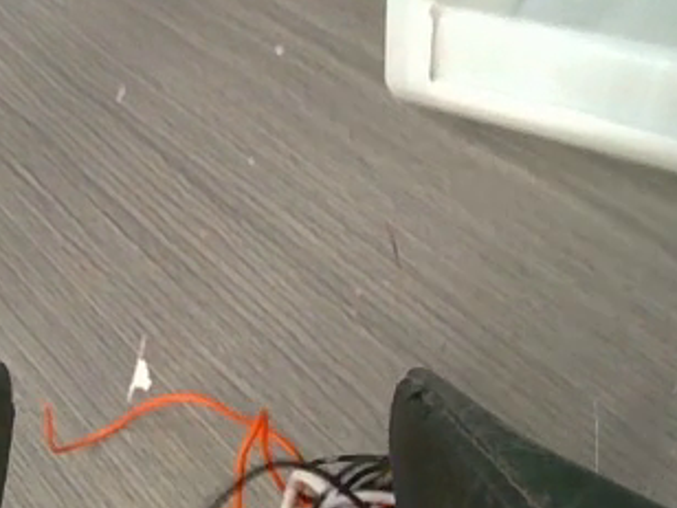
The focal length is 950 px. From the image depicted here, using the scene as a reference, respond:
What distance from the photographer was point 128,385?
31.2 centimetres

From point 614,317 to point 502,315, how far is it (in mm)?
29

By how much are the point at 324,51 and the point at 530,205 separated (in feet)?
0.328

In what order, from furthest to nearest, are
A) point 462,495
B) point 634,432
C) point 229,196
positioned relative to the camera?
point 229,196 → point 634,432 → point 462,495

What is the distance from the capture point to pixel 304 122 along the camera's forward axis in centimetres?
32.9

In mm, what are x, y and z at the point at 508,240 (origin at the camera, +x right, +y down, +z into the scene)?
(48, -4, 281)

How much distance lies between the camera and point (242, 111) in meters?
0.343

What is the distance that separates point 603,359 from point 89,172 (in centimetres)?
20.4

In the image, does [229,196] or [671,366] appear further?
[229,196]

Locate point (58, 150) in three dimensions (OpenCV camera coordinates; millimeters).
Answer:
(-113, -42, 374)

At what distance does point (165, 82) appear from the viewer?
36.4 centimetres

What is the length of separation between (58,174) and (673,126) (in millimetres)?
230

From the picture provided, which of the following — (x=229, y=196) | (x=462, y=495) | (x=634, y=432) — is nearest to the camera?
(x=462, y=495)

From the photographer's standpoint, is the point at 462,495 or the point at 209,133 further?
the point at 209,133

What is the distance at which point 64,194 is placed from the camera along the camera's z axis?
36.2 cm

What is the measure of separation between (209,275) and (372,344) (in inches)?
2.58

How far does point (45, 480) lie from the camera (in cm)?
31.1

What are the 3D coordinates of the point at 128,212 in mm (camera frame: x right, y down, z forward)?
(-78, -15, 344)

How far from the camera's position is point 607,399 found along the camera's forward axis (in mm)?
253

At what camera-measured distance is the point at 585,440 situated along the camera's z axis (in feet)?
0.821

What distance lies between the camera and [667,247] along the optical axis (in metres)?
0.263

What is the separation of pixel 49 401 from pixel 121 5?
6.75 inches
